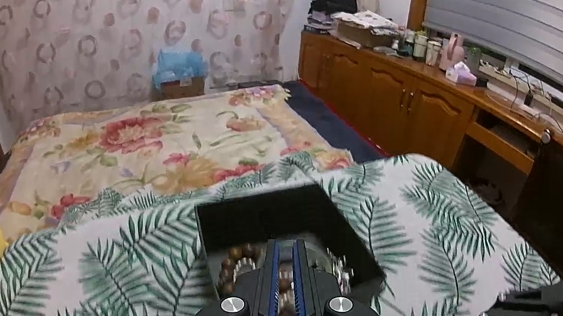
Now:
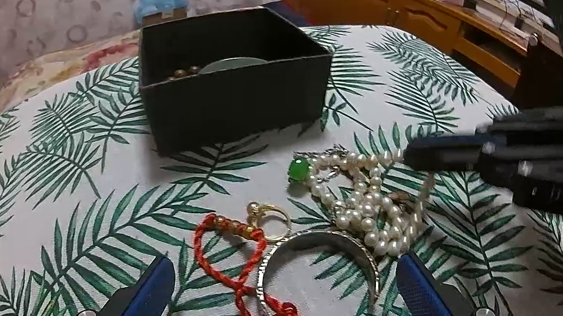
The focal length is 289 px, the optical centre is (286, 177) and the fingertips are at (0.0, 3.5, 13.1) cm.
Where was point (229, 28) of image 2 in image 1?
[282, 206]
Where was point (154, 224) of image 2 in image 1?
out of view
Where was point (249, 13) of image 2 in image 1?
[302, 192]
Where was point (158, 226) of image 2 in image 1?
out of view
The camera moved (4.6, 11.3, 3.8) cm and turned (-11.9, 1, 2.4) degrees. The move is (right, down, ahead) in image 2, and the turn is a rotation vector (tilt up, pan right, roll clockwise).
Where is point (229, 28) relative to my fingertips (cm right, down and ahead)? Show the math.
Match in image 1: (282, 206)
Lens distortion: too large to triangulate
Estimated depth ≈ 25.2 cm
Right of the camera ≈ -5.6 cm
Down from the camera ≈ -14.6 cm
Offset = (right, down, depth) − fingertips = (-5.6, -14.6, 25.2) − (0.0, 3.5, 13.1) = (-5.6, -18.1, 12.1) cm
Is that point where the fingertips would close? no
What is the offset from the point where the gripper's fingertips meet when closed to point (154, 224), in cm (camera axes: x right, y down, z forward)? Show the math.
Match in image 1: out of view, so can't triangulate
Estimated depth ≈ 15.0 cm
Right of the camera ≈ -7.5 cm
Down from the camera ≈ 2.7 cm
Offset = (right, down, depth) − fingertips = (-7.5, 2.7, 15.0) − (0.0, 3.5, 13.1) = (-7.5, -0.8, 1.9) cm
Is that point where the fingertips would close? no
